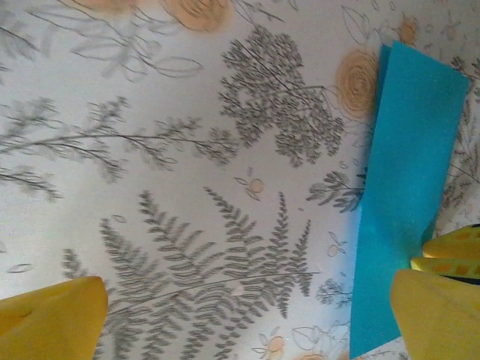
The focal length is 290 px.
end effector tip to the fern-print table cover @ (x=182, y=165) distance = 2.6 inches
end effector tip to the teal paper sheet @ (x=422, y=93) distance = 7.2 inches
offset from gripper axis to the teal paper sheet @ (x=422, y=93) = 4.7 inches right and 1.5 inches up
